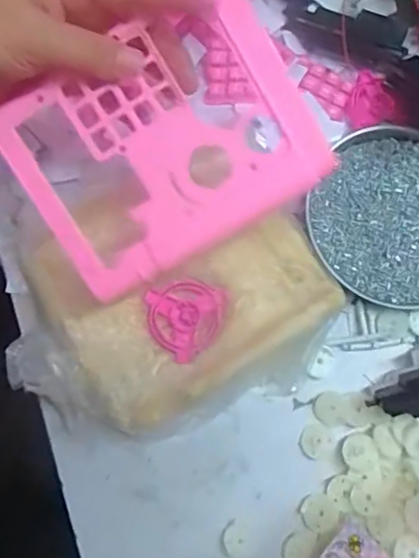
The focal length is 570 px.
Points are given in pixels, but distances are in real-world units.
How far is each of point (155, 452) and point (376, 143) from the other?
28.0 cm

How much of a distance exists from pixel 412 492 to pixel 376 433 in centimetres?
4.2

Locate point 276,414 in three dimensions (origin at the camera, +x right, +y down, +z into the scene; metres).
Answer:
(0.047, 0.095, 0.405)

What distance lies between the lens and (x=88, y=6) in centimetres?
28.9

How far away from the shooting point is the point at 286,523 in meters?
0.384

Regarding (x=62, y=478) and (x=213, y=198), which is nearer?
(x=213, y=198)

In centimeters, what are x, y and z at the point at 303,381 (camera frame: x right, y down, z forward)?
(6.7, 7.2, 40.7)

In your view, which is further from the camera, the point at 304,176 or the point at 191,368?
the point at 191,368

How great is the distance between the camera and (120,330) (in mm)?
387

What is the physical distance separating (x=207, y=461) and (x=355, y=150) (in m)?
0.252

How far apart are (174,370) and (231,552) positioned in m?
0.122

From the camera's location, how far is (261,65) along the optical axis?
11.70 inches

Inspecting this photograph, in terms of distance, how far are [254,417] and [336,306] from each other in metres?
0.096

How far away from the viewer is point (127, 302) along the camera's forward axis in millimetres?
395

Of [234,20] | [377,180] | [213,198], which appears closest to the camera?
[234,20]

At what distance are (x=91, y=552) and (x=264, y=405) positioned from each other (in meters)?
0.146

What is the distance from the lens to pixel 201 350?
0.390m

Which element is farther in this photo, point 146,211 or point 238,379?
point 238,379

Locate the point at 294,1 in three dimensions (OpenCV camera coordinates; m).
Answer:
(0.068, -0.224, 0.451)

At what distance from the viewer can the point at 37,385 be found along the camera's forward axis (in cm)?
37.3

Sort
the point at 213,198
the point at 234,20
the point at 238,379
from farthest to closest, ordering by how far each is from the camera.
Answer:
the point at 238,379
the point at 213,198
the point at 234,20

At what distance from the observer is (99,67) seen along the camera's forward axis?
303 millimetres

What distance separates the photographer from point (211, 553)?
380 millimetres
